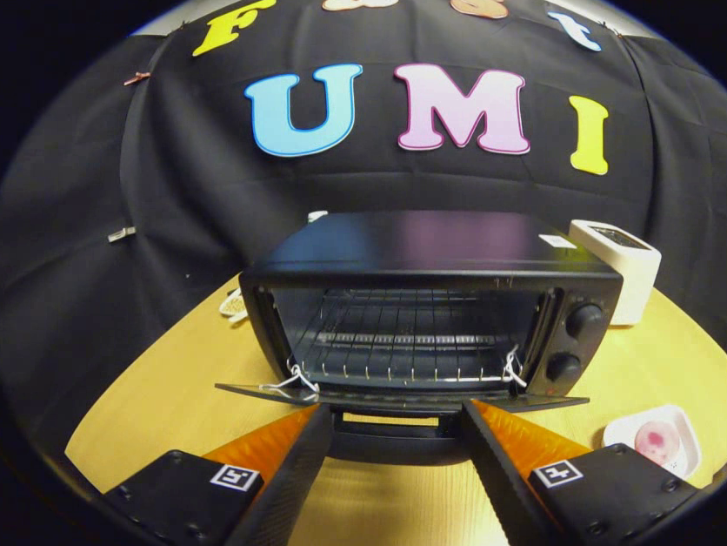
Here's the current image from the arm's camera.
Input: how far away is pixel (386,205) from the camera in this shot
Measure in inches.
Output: approximately 28.4 in
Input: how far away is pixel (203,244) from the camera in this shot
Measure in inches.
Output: approximately 30.3 in
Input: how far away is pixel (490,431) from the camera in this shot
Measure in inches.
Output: approximately 3.7 in
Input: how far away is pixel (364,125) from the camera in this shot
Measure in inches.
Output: approximately 25.1 in
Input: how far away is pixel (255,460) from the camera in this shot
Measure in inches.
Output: approximately 3.2 in
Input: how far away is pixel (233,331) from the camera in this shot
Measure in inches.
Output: approximately 18.0 in
